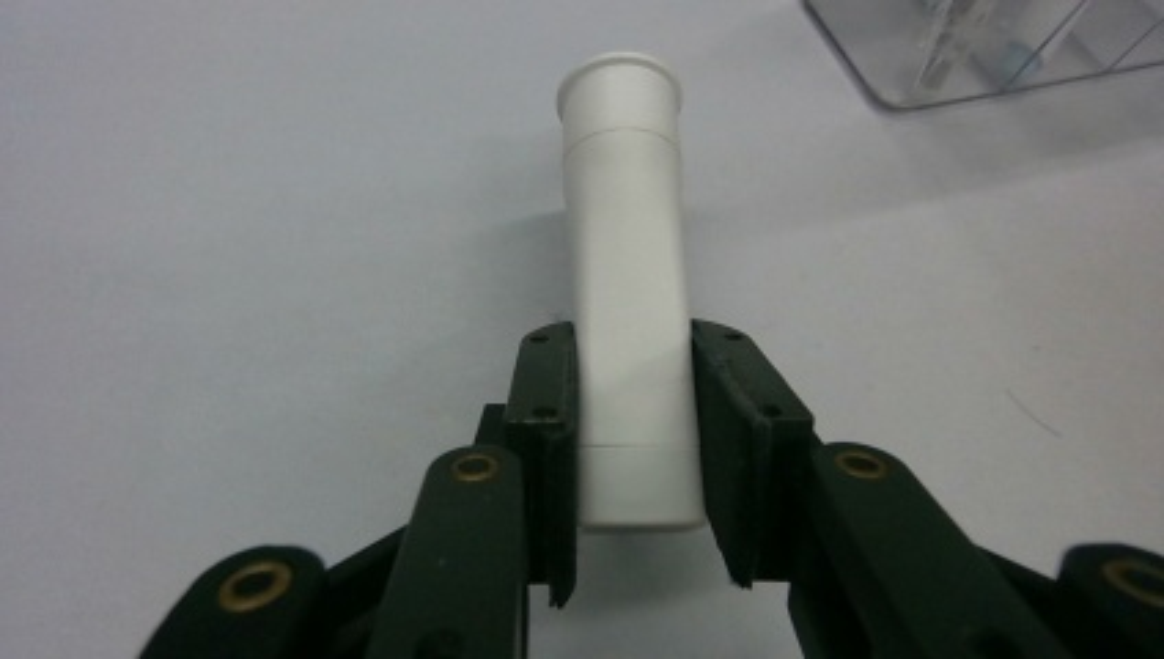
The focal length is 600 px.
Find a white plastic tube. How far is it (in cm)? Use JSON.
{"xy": [630, 275], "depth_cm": 8.6}
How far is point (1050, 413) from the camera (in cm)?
13.8
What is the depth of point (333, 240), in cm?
14.2
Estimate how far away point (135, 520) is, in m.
0.11
